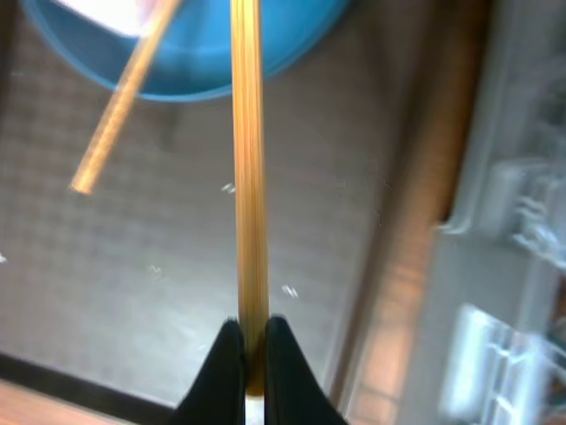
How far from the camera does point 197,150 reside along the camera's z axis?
0.26 meters

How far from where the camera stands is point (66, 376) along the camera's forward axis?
26.6 centimetres

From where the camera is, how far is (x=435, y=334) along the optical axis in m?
0.23

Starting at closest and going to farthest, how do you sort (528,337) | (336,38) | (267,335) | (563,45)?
1. (267,335)
2. (528,337)
3. (563,45)
4. (336,38)

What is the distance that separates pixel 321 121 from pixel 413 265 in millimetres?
110

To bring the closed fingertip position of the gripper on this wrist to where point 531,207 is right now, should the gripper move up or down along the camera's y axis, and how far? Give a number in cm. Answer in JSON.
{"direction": "up", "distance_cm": 3.7}

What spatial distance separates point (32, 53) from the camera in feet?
0.83

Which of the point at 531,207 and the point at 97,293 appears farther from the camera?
the point at 97,293

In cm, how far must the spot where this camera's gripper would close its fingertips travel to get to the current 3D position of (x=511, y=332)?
12.8

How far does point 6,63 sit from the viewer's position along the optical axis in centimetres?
25.3

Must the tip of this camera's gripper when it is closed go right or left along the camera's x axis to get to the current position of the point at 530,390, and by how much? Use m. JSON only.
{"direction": "right", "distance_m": 0.105}

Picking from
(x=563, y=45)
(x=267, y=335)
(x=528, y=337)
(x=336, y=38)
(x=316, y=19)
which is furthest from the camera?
(x=336, y=38)

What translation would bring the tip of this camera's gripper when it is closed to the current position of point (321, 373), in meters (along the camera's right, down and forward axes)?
(0.035, 0.073, 0.165)

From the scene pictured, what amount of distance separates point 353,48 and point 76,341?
279mm

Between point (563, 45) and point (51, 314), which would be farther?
point (51, 314)

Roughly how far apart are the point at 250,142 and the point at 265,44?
183mm

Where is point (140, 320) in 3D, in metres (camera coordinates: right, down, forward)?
(-0.101, 0.076, 0.262)

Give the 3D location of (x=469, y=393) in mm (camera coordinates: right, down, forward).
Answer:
(91, 89, 197)

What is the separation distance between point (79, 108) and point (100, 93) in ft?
0.06

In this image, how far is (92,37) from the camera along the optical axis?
0.23 m

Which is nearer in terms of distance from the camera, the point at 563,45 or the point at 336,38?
the point at 563,45

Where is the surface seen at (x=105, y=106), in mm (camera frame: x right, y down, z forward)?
(-124, -74, 255)

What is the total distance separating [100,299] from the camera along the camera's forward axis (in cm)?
26.2

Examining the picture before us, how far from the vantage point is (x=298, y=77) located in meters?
0.25

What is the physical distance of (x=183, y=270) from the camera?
259mm

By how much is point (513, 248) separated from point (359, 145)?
0.354 ft

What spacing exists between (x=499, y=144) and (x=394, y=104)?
0.233 feet
